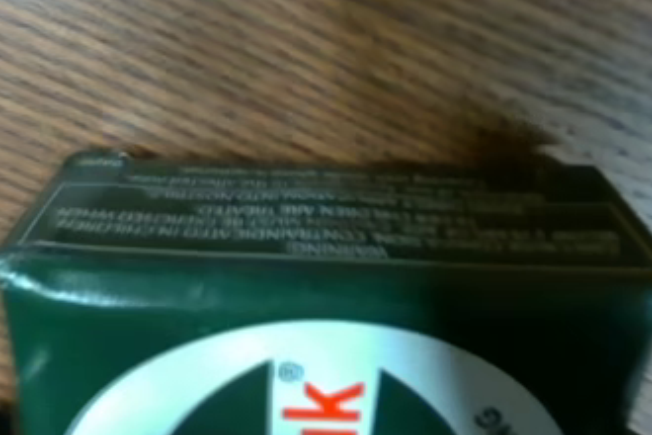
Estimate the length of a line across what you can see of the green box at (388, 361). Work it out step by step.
Actual size: about 6.0 cm
Edges: (16, 361), (643, 361)
Size in pixels = 643 - 16 = 627 px
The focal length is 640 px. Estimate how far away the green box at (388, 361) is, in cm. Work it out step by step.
Distance = focal length * actual size / size in pixels = 640 * 6.0 / 627 = 6.1 cm
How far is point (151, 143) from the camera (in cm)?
8.3
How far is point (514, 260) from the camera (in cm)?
6.1
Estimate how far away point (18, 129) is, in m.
0.083
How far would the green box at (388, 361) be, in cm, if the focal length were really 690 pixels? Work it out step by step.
Distance = focal length * actual size / size in pixels = 690 * 6.0 / 627 = 6.6 cm
